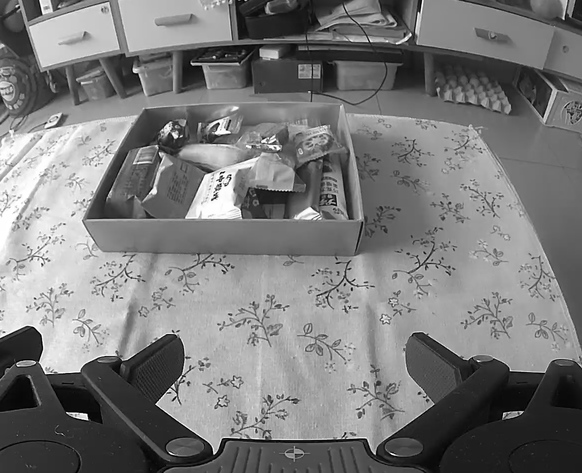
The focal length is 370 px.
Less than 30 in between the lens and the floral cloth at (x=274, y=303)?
yes
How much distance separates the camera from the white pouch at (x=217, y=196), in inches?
12.5
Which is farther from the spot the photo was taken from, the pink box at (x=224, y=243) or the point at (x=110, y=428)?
pink box at (x=224, y=243)
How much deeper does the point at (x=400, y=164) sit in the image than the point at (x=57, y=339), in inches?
5.7
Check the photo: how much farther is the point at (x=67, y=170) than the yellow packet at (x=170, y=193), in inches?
3.7
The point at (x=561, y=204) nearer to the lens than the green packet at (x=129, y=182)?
no
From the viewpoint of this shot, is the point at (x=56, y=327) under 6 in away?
no
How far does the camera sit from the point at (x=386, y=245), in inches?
13.2
